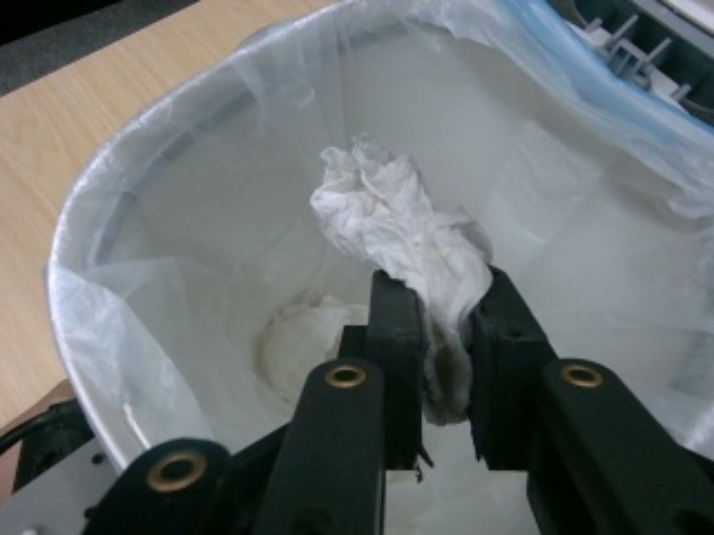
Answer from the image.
Question: What depth does the camera see pixel [54, 442] at (cm)?
Answer: I'd estimate 22.8cm.

Question: What's the straight distance from pixel [373, 108] over to the crumpled white tissue at [391, 219] (cm)?
Answer: I'd say 13.8cm.

Question: Check: the crumpled white tissue at [391, 219] nearer than 7cm to camera? Write 1 for yes and 0 for no.
Answer: 0

Question: What distance separates pixel [235, 146] from the camera (cm)?
Answer: Pixel [235, 146] sits about 19.7cm away.

Question: Order pixel [18, 232] and pixel [373, 108] by distance to the camera: which is closest?
Answer: Pixel [373, 108], I think.

Question: Give me the range from the camera to pixel [632, 99]. Measure in cm.
Answer: Close to 16.6cm.

Question: What's nearer the camera in this picture, pixel [85, 342] or pixel [248, 137]?
Answer: Pixel [85, 342] sits closer.

